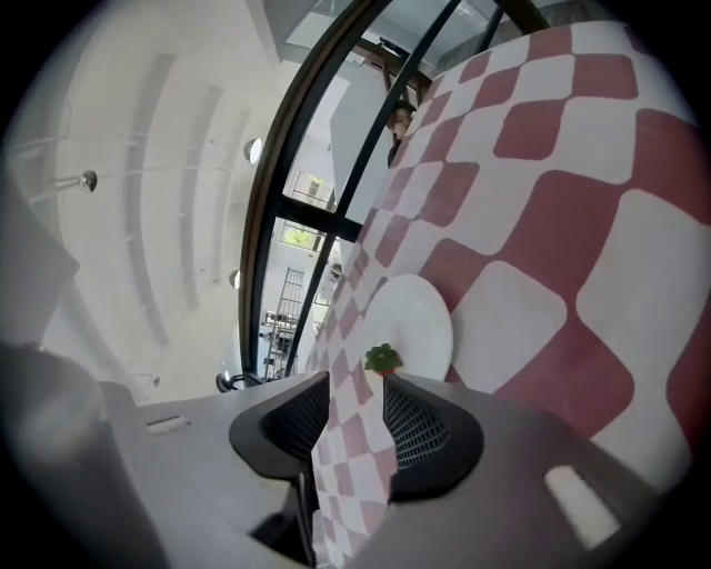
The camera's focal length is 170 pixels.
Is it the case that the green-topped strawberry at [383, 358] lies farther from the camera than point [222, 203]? no
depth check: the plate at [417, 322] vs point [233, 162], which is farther point [233, 162]
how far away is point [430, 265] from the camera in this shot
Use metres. 0.17
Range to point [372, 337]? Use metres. 0.24
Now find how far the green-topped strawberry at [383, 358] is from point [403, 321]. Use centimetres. 5
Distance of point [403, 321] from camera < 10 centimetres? no
